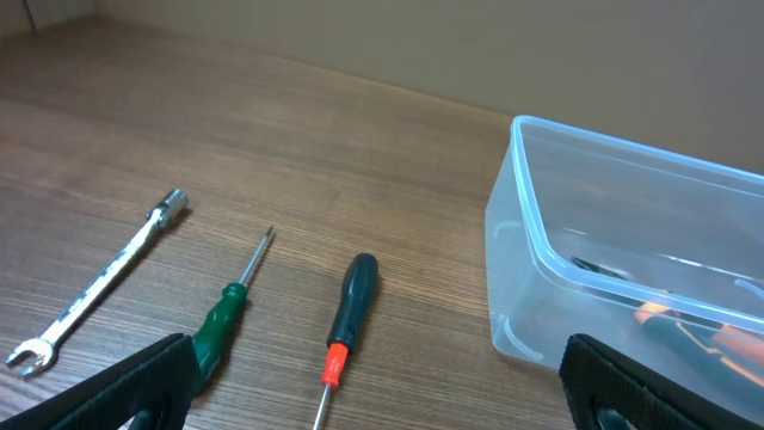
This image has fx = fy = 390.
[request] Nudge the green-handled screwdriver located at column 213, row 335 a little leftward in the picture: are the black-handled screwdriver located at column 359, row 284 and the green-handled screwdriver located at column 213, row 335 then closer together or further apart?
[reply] further apart
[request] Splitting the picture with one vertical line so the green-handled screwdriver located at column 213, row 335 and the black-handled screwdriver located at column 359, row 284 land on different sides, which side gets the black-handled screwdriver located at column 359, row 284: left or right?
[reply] right
